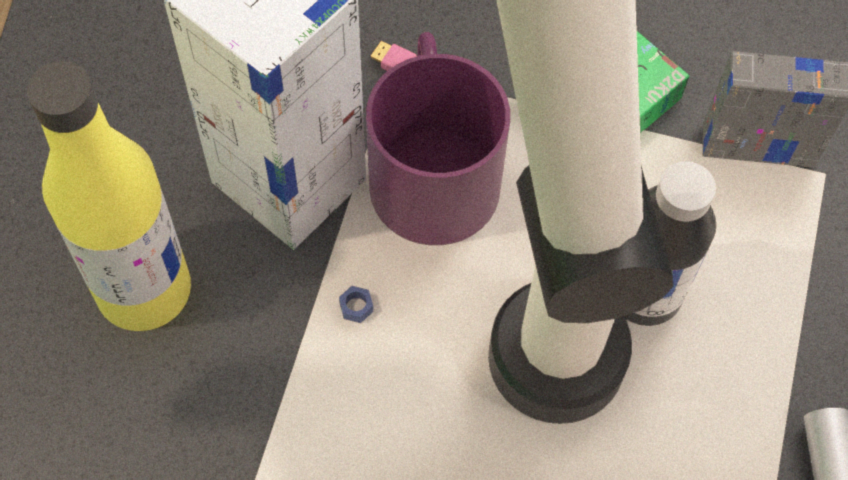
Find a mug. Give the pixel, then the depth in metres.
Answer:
[436,136], 0.886 metres

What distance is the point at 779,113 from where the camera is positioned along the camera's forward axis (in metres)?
0.831

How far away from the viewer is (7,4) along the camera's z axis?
2.016 metres

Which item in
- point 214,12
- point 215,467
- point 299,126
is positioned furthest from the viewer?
point 215,467

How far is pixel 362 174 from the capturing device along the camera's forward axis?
2.835 feet

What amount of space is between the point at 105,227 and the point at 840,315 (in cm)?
45.4

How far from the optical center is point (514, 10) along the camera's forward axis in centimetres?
45.5

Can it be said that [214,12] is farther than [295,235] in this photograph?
No

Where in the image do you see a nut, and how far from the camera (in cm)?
(351, 295), 83.2 cm

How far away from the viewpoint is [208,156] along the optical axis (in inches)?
32.90

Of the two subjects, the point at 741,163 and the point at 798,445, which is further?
the point at 741,163

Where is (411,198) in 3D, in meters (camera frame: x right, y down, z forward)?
(-0.008, -0.025, 0.804)

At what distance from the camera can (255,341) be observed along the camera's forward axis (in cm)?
82.6

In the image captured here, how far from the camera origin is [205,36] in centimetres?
68.9

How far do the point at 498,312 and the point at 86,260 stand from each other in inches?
9.52

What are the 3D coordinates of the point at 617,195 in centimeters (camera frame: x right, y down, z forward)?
(8.4, -1.9, 57.9)

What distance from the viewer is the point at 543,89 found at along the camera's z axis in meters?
0.495

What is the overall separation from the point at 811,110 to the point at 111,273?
43.2 cm

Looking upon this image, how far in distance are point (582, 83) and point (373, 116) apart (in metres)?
0.337
